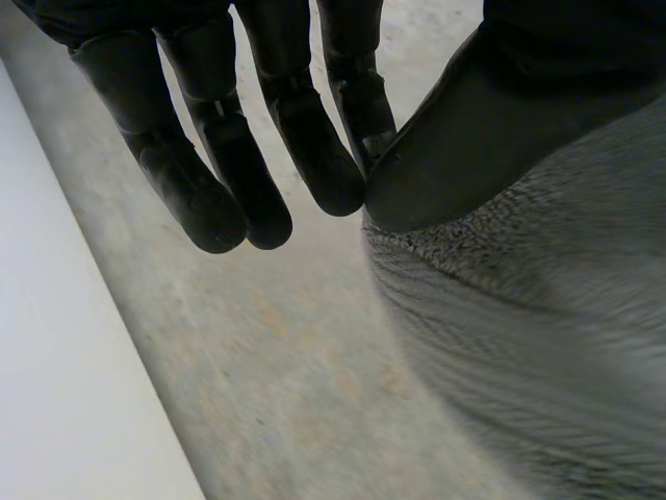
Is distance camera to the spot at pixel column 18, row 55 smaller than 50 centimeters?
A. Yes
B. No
B
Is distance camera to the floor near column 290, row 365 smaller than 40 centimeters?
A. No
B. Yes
A
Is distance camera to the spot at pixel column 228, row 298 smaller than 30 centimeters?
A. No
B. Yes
A
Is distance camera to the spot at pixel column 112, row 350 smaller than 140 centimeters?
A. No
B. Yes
B
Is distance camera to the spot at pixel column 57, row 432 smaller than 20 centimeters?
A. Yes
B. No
B
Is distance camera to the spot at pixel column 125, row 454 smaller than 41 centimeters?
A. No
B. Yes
A
